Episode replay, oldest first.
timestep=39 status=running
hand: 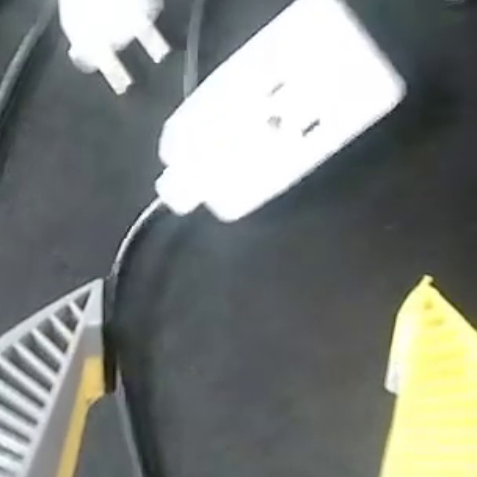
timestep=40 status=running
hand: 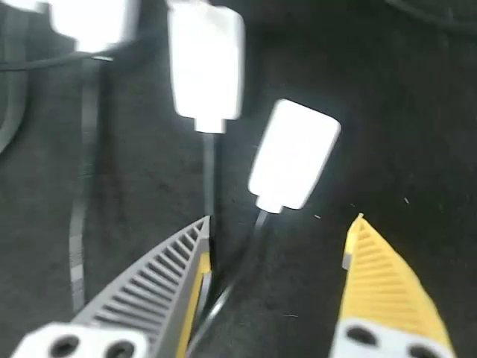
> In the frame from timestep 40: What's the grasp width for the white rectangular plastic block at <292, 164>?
around 3.2 cm
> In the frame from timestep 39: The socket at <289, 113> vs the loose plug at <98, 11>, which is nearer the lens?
the socket
